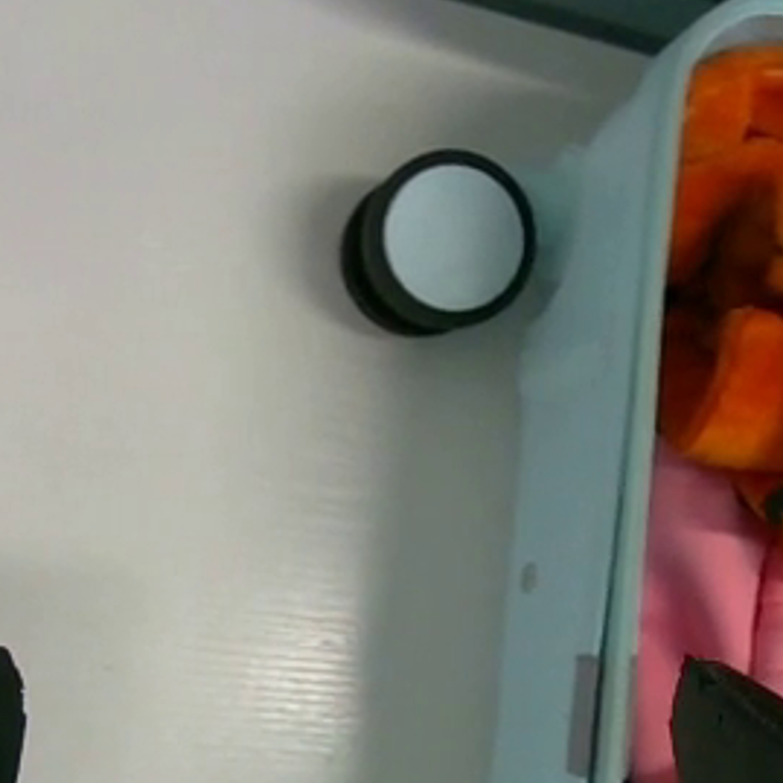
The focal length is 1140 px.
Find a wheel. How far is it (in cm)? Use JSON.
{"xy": [443, 240], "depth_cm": 35.5}
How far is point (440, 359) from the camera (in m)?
0.402
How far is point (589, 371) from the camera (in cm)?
32.1
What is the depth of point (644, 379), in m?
0.288
